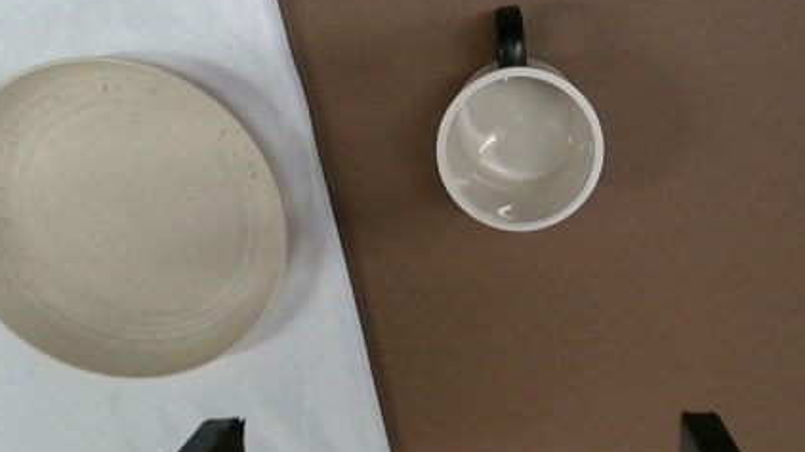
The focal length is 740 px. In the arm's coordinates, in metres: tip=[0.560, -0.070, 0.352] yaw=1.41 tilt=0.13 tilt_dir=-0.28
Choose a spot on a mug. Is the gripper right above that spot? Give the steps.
Mug: at (519, 142)
Going straight down, the gripper lands at: (498, 123)
Offset right in the picture ~ 0.014 m
Offset up in the picture ~ -0.013 m
Picture right, in the arm's axes = (cos(yaw), sin(yaw)) = (cos(1.41), sin(1.41)) = (0.160, 0.987)
Picture up, in the arm's axes = (-sin(yaw), cos(yaw)) = (-0.987, 0.160)
Move = offset right * picture right + offset up * picture up = 0.014 * (0.160, 0.987) + (-0.013) * (-0.987, 0.160) = (0.015, 0.012) m
Target = tip + move = (0.560, -0.070) + (0.015, 0.012) = (0.575, -0.058) m
Length of the move = sqrt(0.015**2 + 0.012**2) = 0.019 m
Lined up (within 0.02 m)? 0.019 < 0.02, so yes
